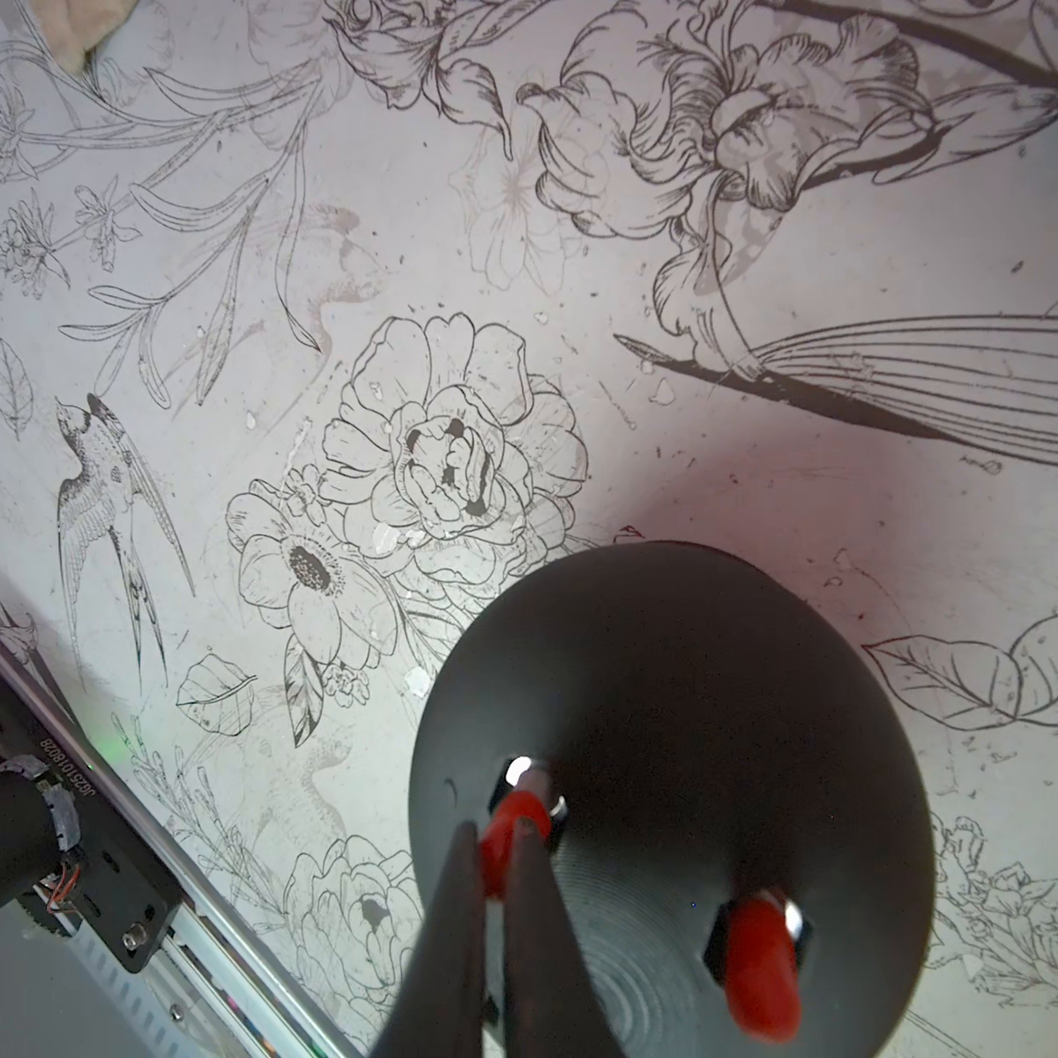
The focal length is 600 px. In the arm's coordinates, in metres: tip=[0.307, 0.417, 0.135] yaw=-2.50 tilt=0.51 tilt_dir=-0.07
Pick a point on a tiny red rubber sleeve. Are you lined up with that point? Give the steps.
Tiny red rubber sleeve: pixel (763, 994)
Going straight down, the gripper lands at: (523, 810)
Gap right in the image ≈ 0.040 m
Gap up in the image ≈ -0.010 m
Image right, in the arm's axes = (cos(yaw), sin(yaw)) = (cos(-2.50), sin(-2.50)) = (-0.801, -0.598)
Image up, in the arm's axes = (-sin(yaw), cos(yaw)) = (0.598, -0.801)
Move = gap right × image right + gap up × image up = 0.040 × (-0.801, -0.598) + (-0.010) × (0.598, -0.801) = (-0.038, -0.016) m
Target = tip + move = (0.307, 0.417) + (-0.038, -0.016) = (0.269, 0.401) m
Length of the move = √((-0.038)² + (-0.016)²) = 0.041 m
Lined up (within 0.02 m)? 0.041 ≥ 0.02, so no
